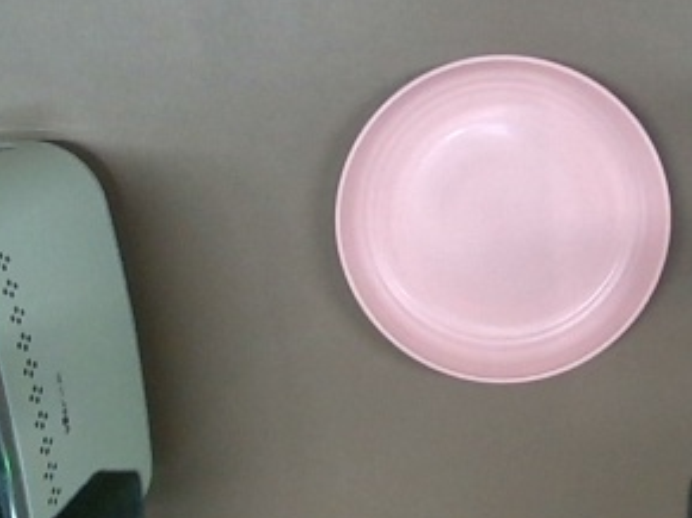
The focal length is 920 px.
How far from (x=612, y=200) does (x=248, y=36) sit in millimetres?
240

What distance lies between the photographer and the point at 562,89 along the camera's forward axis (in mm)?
526

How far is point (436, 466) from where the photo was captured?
60.5 centimetres

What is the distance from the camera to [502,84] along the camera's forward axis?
53.4cm

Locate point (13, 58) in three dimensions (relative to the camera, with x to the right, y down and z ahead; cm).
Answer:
(-19.8, -12.2, 57.6)

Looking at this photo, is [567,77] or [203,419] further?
[203,419]

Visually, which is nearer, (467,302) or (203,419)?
(467,302)

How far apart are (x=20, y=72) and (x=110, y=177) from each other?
3.21 inches

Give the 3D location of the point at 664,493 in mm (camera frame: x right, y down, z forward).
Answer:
(207, 152, 589)

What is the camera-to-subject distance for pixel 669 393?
1.876 feet

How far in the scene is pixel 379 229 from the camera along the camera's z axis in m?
0.56

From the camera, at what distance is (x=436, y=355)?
1.876 feet

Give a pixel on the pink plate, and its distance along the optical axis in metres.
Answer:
[505,215], 0.557 metres

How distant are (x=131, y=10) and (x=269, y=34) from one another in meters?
0.08

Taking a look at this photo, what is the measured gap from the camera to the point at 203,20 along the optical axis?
554mm

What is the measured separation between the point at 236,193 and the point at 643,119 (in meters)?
0.25

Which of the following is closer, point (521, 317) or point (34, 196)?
point (34, 196)

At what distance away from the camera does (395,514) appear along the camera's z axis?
617 millimetres
